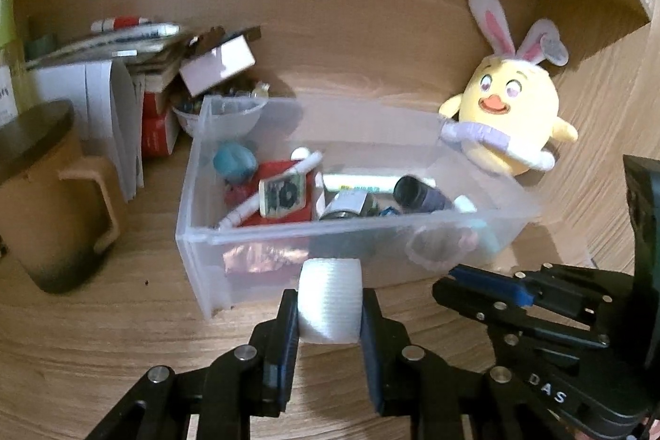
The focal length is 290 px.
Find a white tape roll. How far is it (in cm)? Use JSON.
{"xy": [329, 304], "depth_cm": 10.7}
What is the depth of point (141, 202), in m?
0.225
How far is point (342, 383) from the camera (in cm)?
15.5
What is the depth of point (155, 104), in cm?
21.5
